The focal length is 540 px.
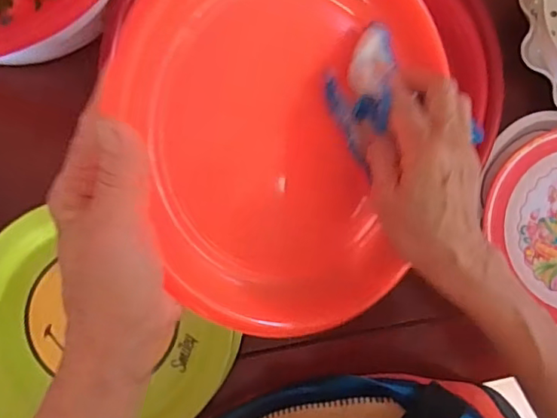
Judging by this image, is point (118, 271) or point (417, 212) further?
point (417, 212)

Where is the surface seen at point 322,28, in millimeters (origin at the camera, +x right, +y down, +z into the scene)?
(28, -107, 322)

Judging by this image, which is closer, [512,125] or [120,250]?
[120,250]

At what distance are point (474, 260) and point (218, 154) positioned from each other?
161 millimetres

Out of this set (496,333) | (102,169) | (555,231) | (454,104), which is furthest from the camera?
(555,231)

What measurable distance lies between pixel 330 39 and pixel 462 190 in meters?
0.122

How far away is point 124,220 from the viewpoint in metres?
0.256

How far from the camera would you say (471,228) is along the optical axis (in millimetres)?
318

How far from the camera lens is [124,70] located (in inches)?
10.37

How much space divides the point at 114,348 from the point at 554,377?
0.239 meters

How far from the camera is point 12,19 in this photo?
1.408 feet

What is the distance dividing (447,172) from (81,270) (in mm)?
194

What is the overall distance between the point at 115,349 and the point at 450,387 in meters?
0.251

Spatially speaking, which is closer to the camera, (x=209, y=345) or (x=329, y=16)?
(x=329, y=16)

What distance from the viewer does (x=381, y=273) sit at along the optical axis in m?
0.365

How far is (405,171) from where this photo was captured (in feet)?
1.034

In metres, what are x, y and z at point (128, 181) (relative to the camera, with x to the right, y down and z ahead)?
(-0.061, -0.012, 0.253)

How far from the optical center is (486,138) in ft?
1.422

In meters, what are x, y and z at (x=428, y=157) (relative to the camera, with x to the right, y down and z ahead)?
(0.089, -0.030, 0.307)

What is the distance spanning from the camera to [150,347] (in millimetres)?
283

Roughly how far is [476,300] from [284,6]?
0.660ft

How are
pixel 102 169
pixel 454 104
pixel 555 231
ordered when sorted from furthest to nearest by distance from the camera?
pixel 555 231 → pixel 454 104 → pixel 102 169

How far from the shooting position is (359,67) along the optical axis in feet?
1.098
